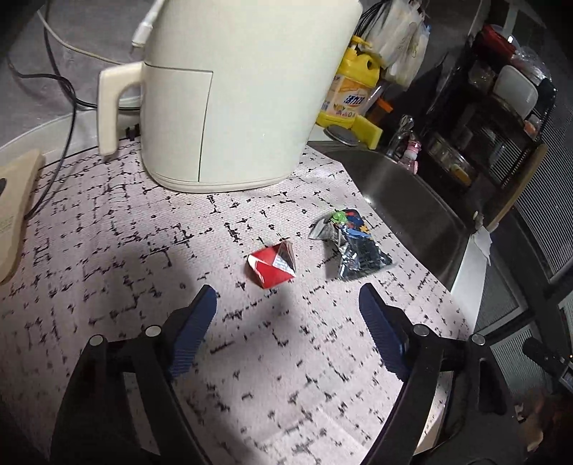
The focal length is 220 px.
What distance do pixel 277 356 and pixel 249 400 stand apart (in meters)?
0.042

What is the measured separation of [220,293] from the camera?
0.168 m

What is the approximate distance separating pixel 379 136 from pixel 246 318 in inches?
20.12

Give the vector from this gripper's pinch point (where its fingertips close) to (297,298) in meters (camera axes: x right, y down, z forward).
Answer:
(0.010, 0.026, 0.057)

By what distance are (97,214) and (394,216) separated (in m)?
0.642

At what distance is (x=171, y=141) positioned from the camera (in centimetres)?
16.6

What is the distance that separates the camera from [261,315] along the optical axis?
0.167m

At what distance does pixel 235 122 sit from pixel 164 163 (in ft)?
0.263

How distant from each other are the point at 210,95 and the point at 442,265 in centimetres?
38.9

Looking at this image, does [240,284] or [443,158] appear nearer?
[240,284]

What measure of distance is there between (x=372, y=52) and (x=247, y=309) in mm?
563

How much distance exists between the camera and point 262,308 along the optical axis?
0.171 metres

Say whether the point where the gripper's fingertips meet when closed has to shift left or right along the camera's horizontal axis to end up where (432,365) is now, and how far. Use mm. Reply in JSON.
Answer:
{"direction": "right", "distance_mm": 47}

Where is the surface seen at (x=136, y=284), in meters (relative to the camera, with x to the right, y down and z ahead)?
(-0.122, 0.045, 0.145)

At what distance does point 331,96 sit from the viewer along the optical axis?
429 millimetres

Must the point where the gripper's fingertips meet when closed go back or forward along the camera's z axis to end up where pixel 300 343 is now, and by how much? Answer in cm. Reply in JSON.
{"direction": "forward", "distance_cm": 3.0}

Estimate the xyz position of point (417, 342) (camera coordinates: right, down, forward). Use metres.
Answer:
(0.049, 0.042, 0.063)

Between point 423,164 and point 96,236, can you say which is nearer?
point 96,236

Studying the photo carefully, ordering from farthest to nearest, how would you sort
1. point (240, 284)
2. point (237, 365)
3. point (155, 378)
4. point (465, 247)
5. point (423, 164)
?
point (423, 164), point (465, 247), point (240, 284), point (237, 365), point (155, 378)

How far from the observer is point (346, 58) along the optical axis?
0.362 meters

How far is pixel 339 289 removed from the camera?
206mm

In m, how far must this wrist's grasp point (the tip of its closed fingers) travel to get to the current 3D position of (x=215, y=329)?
0.069

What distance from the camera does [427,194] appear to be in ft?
1.600

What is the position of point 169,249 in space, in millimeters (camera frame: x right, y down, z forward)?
(-103, 18, 177)

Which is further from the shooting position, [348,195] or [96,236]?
[348,195]

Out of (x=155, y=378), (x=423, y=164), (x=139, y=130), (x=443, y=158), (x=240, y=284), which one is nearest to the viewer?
(x=155, y=378)

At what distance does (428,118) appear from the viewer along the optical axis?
520 mm
